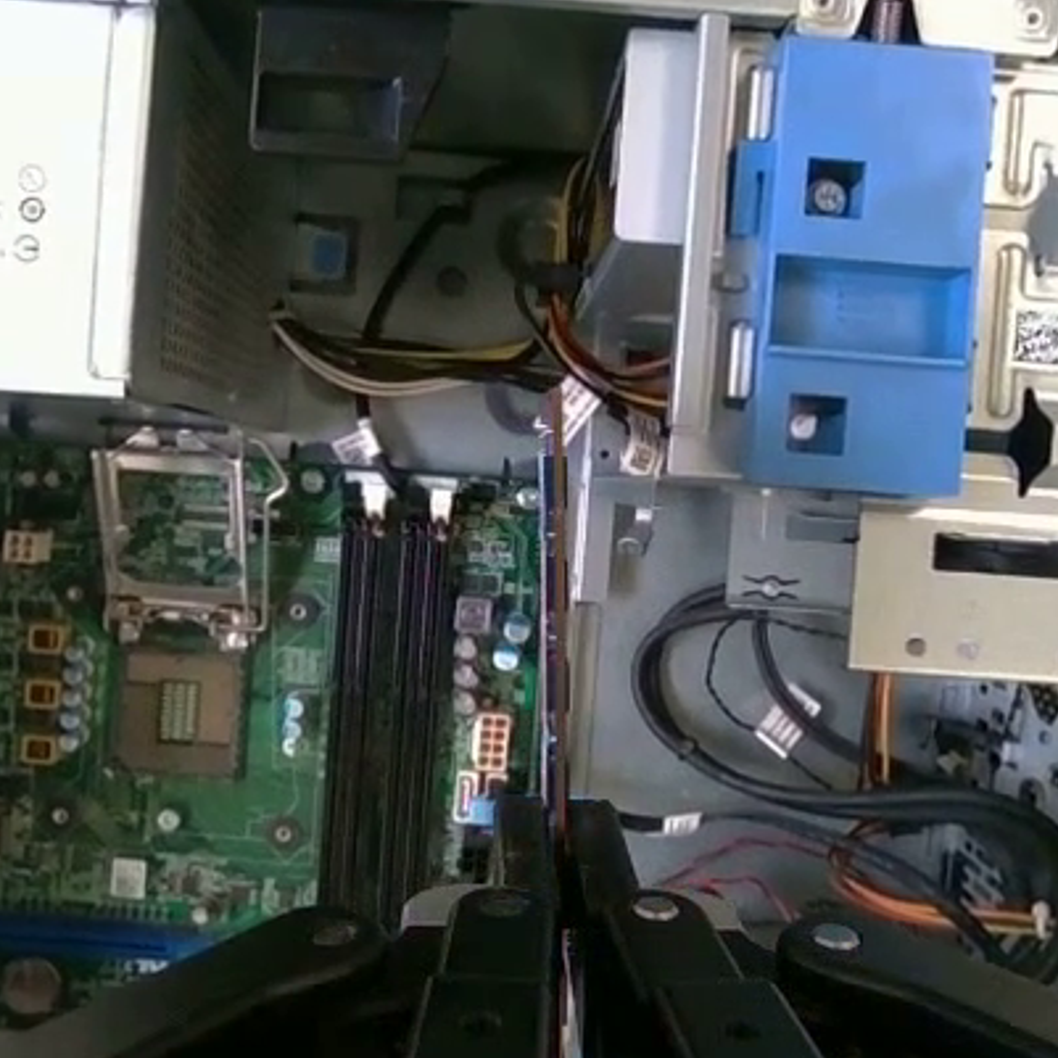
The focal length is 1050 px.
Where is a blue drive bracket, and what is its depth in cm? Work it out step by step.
Pixel: (856, 215)
Endpoints: (834, 488), (871, 44)
Span in the image = √((871 - 834)² + (488 - 44)²) = 446 px
Actual span ≈ 8.1 cm
Depth = focal length × actual span / span in the image = 1050 × 8.1 / 446 = 19.1 cm
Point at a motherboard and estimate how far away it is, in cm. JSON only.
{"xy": [88, 658], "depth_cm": 34.6}
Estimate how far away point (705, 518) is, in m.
0.357
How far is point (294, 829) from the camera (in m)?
0.348
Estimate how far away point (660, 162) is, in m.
0.199
